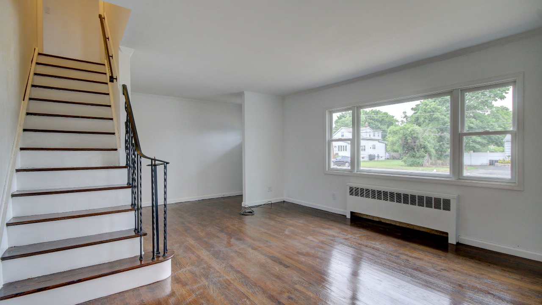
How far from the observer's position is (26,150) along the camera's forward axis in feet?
7.98

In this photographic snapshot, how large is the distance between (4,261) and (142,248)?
2.84 feet

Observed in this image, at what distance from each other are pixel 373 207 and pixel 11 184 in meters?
4.33

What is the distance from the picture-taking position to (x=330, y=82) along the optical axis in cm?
469

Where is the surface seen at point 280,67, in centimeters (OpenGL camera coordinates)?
(14, 126, -380)

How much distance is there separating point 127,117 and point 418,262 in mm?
3448

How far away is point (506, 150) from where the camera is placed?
2.97 m

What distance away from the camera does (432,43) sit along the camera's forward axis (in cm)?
297

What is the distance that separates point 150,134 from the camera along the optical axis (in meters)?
5.49

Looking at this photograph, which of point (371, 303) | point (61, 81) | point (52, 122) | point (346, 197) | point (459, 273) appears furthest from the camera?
point (346, 197)

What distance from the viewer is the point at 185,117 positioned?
5996 mm

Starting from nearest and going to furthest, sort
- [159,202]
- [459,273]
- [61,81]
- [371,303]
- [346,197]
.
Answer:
[371,303], [459,273], [61,81], [346,197], [159,202]

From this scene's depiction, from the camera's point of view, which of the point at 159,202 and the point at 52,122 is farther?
the point at 159,202

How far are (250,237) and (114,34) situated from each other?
311 cm

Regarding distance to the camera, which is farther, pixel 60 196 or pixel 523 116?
pixel 523 116

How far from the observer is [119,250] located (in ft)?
7.33

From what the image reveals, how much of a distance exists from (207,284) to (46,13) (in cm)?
531

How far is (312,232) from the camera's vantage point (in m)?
3.73

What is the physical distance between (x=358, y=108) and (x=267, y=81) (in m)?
1.68

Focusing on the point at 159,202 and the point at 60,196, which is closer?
the point at 60,196

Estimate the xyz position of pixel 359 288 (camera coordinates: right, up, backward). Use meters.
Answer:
(0.76, -1.17, -2.21)

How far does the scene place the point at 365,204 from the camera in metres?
4.21

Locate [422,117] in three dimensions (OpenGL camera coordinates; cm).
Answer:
(220, 51, -373)
